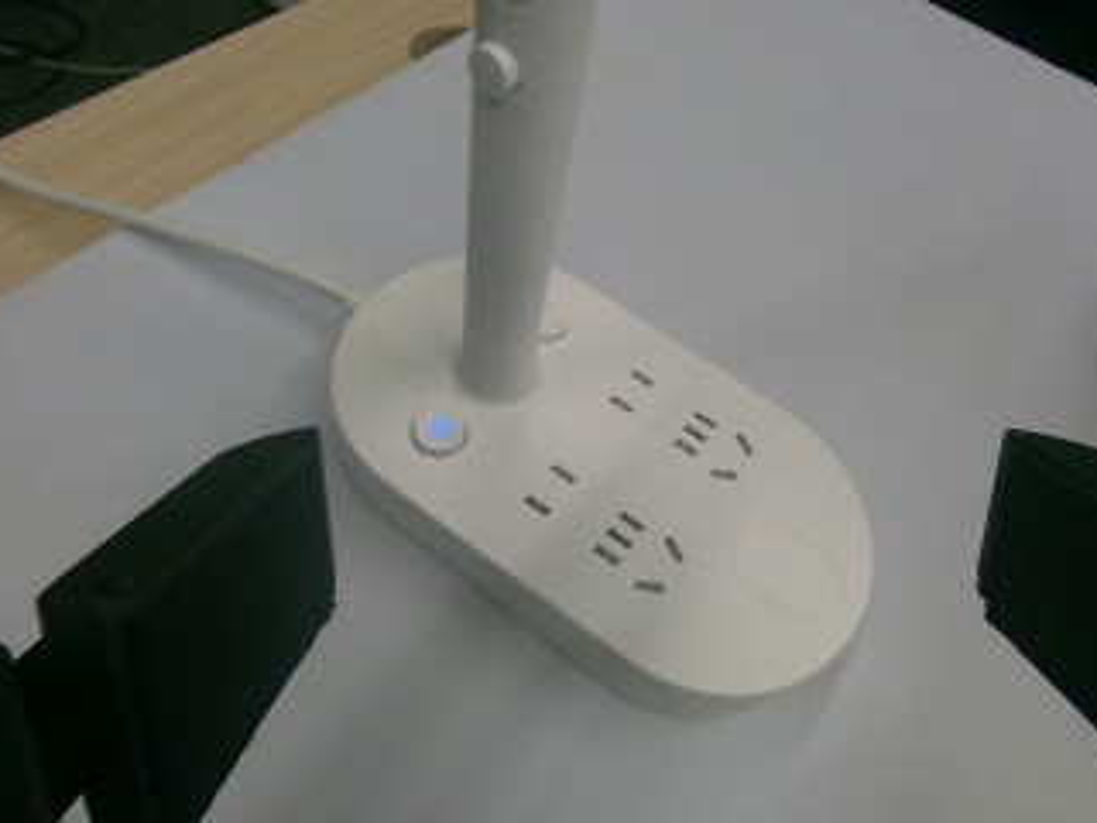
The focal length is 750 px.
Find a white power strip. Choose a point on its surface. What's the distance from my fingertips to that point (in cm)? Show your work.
Where the fingertips would meet: pixel (649, 461), depth ≈ 11.4 cm
White power strip: pixel (632, 502), depth ≈ 21.6 cm
Ahead = object depth − fingertip depth = 21.6 − 11.4 = 10.2 cm
Right of the fingertips ≈ 0.4 cm
Down from the fingertips ≈ 1.9 cm
Distance = √(ahead² + right² + down²) = √(10.2² + 0.4² + 1.9²) = 10.4 cm
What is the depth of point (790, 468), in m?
0.230
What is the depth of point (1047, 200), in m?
0.375
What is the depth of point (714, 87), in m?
0.378
